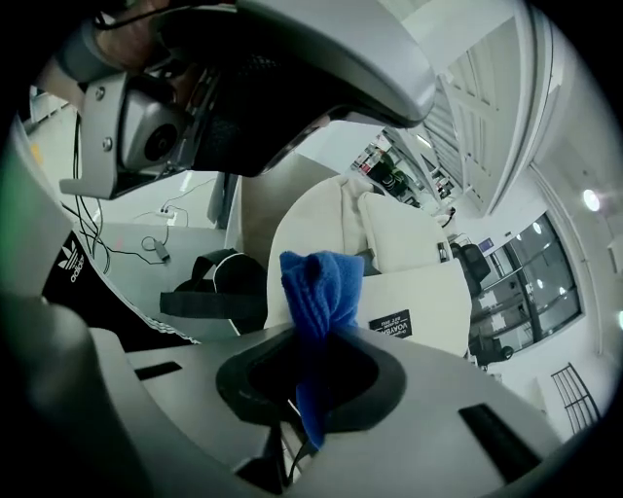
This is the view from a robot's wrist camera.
### how far away is pixel [346, 206] from the camera in this shot
about 6.7 in

### Depth reading at pixel [223, 231]?
about 38.5 in

### What's the distance between pixel [290, 183] and pixel [360, 231]?
about 9.8 in

### By how much does the camera's distance to pixel [290, 183] exceed its distance to pixel [376, 247]?
about 7.2 in

